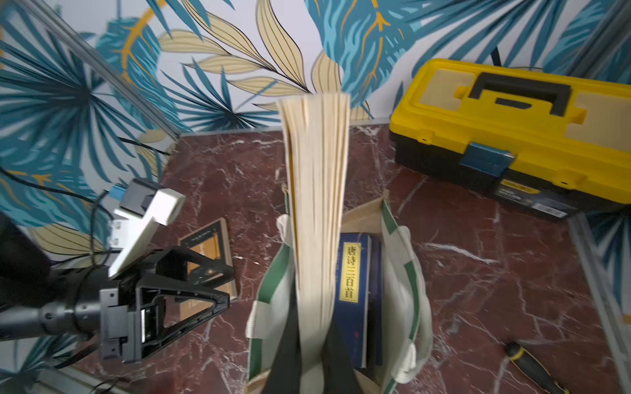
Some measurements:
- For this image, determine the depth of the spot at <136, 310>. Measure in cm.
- 18.9 cm
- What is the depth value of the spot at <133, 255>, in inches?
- 8.7 in
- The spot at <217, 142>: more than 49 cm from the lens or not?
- Yes
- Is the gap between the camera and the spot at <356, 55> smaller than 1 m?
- Yes
